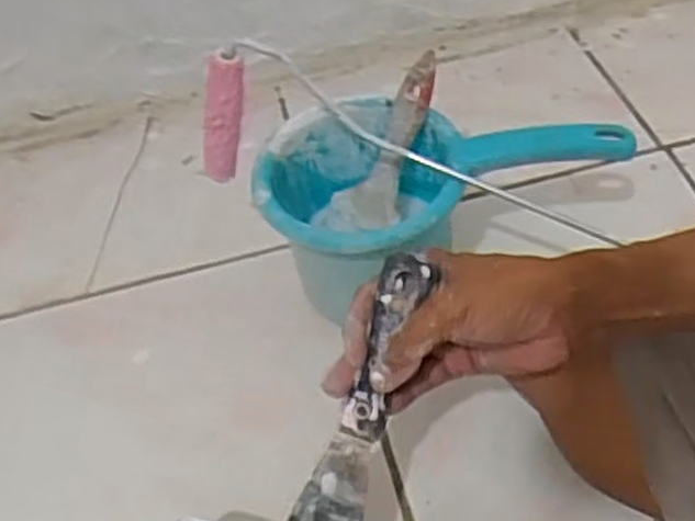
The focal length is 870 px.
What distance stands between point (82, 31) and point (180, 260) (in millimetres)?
257

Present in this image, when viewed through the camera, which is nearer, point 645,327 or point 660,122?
point 645,327

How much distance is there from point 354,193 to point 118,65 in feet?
1.099

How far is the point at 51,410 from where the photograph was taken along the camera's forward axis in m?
0.650

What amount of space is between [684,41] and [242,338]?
53.9 cm

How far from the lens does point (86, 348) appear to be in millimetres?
684

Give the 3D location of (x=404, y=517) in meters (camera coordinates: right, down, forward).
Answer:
(0.037, 0.163, 0.559)

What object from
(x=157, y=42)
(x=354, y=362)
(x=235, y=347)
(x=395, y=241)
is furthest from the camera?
(x=157, y=42)

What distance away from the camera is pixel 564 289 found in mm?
423

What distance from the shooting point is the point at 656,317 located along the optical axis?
41.7 centimetres

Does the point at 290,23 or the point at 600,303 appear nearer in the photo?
the point at 600,303

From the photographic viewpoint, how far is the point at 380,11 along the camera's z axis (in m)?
0.878

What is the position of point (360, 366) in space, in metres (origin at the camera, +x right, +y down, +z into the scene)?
(0.007, 0.056, 0.461)

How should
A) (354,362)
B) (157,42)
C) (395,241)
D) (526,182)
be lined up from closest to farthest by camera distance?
1. (354,362)
2. (395,241)
3. (526,182)
4. (157,42)

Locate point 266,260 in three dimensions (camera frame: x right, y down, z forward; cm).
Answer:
(-6.5, 0.0, 70.8)

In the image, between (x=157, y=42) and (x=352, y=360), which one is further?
(x=157, y=42)

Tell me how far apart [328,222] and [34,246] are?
27.3 cm

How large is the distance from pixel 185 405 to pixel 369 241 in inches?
7.57

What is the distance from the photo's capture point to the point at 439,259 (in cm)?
46.7

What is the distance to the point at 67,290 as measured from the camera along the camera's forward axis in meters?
0.728

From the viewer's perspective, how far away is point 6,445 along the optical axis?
25.10 inches

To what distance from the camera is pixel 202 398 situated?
2.102ft

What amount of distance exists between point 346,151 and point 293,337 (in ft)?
0.484
